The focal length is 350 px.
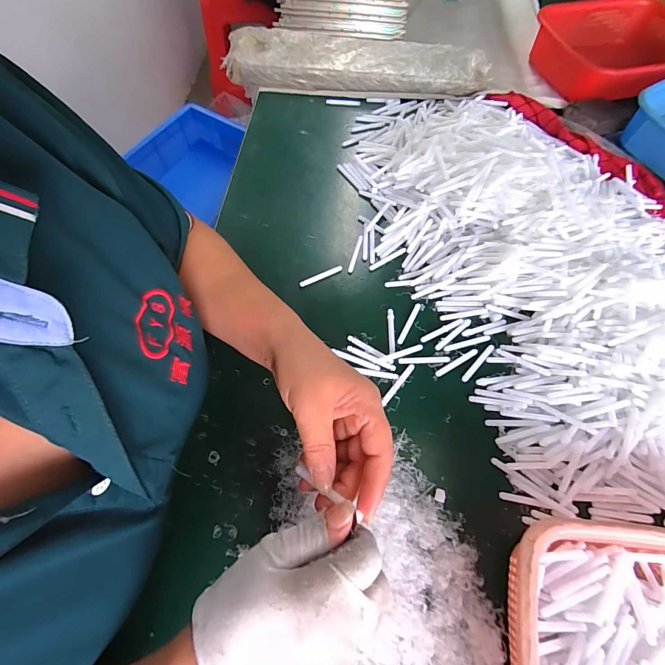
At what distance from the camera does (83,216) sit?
0.189 metres

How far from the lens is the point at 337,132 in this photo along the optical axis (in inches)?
21.13

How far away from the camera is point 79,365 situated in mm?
170

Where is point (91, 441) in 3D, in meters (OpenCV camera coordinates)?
(-0.122, 0.054, 0.182)

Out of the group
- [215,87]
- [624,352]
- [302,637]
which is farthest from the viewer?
[215,87]

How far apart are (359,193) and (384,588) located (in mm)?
448

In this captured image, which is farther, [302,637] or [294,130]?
[294,130]

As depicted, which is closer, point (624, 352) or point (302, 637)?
point (302, 637)

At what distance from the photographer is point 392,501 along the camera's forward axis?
323mm

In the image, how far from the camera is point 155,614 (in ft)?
0.990

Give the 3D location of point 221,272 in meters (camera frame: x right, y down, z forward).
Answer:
(-0.109, -0.061, 0.336)

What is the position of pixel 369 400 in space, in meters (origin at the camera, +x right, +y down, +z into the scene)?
(0.027, 0.047, 0.255)

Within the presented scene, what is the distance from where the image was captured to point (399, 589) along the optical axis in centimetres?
29.9

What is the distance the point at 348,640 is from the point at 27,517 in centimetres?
18.2

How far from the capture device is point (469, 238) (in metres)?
0.450

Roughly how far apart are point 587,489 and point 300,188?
0.489 meters

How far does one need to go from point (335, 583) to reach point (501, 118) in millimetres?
645

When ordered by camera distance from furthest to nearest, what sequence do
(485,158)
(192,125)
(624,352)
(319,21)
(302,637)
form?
(192,125) → (319,21) → (485,158) → (624,352) → (302,637)

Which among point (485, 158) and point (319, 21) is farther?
point (319, 21)

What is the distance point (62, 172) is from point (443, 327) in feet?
1.235

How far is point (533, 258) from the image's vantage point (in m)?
0.425

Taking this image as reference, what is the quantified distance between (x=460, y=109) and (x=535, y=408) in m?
0.470

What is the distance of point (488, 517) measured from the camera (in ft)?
1.155
